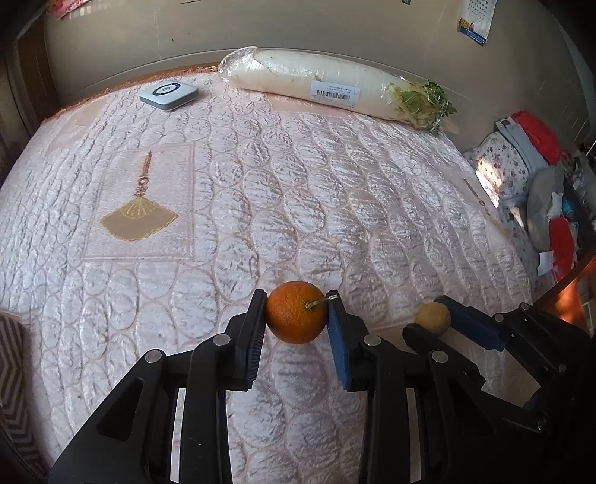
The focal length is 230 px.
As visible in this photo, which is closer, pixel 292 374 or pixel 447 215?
pixel 292 374

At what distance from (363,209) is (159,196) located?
0.172 m

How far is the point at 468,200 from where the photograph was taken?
202 millimetres

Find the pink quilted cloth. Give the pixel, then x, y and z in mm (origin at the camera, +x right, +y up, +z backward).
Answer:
(261, 194), at (-27, 39, -179)

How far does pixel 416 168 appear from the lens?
0.222m

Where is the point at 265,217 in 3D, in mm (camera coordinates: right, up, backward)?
(-21, 19, -168)

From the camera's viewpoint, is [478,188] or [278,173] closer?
[278,173]

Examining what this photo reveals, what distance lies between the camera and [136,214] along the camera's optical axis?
0.504 feet

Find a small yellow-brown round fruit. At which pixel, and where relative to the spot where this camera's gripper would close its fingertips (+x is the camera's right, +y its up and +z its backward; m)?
(433,318), offset (0.082, -0.010, 0.019)

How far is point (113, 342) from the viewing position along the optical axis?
0.347 ft

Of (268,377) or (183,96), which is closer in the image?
(268,377)

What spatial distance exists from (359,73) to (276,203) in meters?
0.204

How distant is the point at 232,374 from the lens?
2.64 inches

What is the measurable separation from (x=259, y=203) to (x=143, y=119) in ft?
0.716

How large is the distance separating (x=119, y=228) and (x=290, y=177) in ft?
0.502

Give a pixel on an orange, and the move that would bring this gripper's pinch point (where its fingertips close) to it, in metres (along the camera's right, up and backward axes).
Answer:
(297, 312), offset (0.001, 0.004, 0.030)

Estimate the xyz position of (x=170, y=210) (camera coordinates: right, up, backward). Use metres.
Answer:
(-0.098, 0.026, -0.160)

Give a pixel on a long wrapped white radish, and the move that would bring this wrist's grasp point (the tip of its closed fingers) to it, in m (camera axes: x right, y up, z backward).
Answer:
(335, 88), offset (0.050, 0.223, -0.098)

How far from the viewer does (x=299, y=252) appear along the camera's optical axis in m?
0.159

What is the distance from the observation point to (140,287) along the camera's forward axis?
0.421 ft

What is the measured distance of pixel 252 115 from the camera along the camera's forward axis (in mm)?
237
